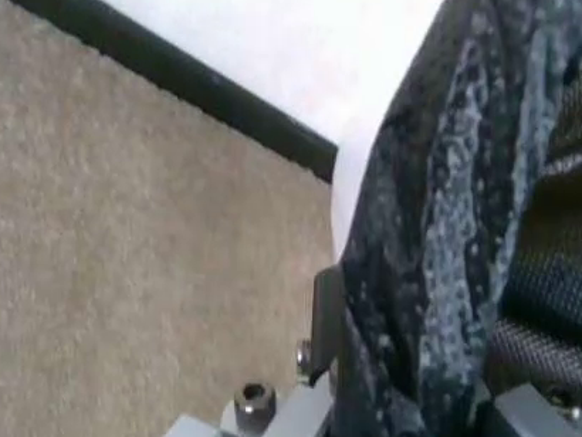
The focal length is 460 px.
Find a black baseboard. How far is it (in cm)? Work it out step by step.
Location: (189, 78)
Endpoints: (103, 51), (123, 15)
Apparent size = √((123 - 103)² + (51 - 15)²) = 41 px
True size ≈ 4.1 cm
Distance from the camera = focal length × true size / apparent size = 460 × 4.1 / 41 = 46.0 cm
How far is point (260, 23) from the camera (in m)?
0.419
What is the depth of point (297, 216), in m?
0.573
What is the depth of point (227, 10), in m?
0.411
